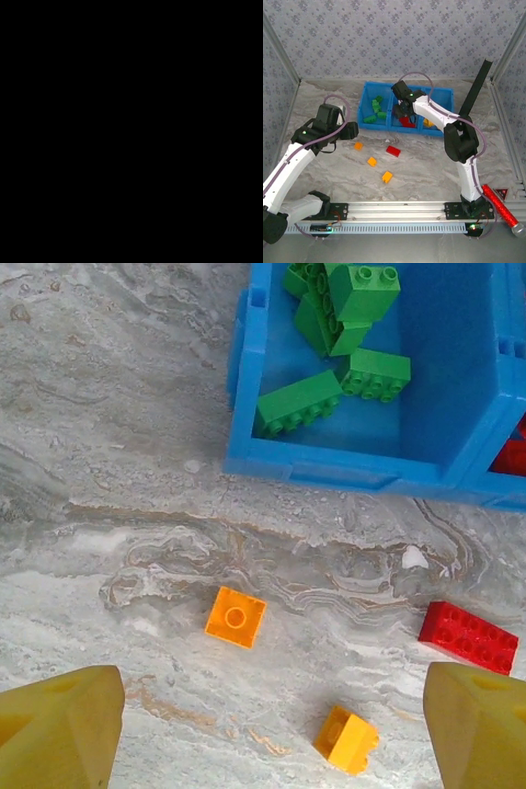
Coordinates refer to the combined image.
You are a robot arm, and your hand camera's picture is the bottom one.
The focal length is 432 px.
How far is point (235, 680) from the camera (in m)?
0.28
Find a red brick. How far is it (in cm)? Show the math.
Location: (467, 637)
Edges: (424, 617), (514, 659)
Span in the image = √((514 - 424)² + (659 - 617)²) = 99 px
Real span ≈ 6.8 cm
Distance = focal length · real span / span in the image = 432 · 6.8 / 99 = 29.7 cm
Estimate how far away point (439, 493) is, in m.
0.30
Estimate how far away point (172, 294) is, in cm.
33.5
